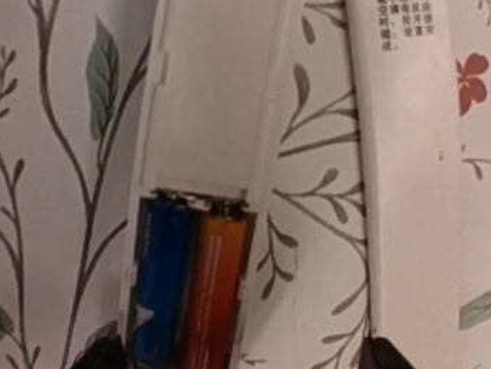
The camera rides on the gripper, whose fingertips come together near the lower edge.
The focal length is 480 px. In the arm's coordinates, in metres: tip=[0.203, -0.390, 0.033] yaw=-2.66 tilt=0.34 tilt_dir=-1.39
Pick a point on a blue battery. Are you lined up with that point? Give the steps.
Blue battery: at (168, 236)
Where the gripper would land: (238, 340)
Gap right in the picture ≈ -0.014 m
Gap up in the picture ≈ 0.027 m
Picture right, in the arm's axes = (cos(yaw), sin(yaw)) = (cos(-2.66), sin(-2.66)) = (-0.886, -0.463)
Picture up, in the arm's axes = (-sin(yaw), cos(yaw)) = (0.463, -0.886)
Move = gap right × picture right + gap up × picture up = -0.014 × (-0.886, -0.463) + 0.027 × (0.463, -0.886) = (0.025, -0.017) m
Goal = tip + move = (0.203, -0.390) + (0.025, -0.017) = (0.228, -0.407) m
Length of the move = √(0.025² + (-0.017)²) = 0.030 m
Lined up (within 0.02 m)? 0.030 ≥ 0.02, so no
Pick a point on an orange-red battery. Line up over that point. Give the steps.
Orange-red battery: at (222, 234)
Where the gripper would land: (238, 340)
Gap right in the picture ≈ -0.004 m
Gap up in the picture ≈ 0.027 m
Picture right, in the arm's axes = (cos(yaw), sin(yaw)) = (cos(-2.66), sin(-2.66)) = (-0.886, -0.463)
Picture up, in the arm's axes = (-sin(yaw), cos(yaw)) = (0.463, -0.886)
Move = gap right × picture right + gap up × picture up = -0.004 × (-0.886, -0.463) + 0.027 × (0.463, -0.886) = (0.016, -0.022) m
Goal = tip + move = (0.203, -0.390) + (0.016, -0.022) = (0.219, -0.412) m
Length of the move = √(0.016² + (-0.022)²) = 0.027 m
Lined up to begin with (within 0.02 m)? 0.027 ≥ 0.02, so no
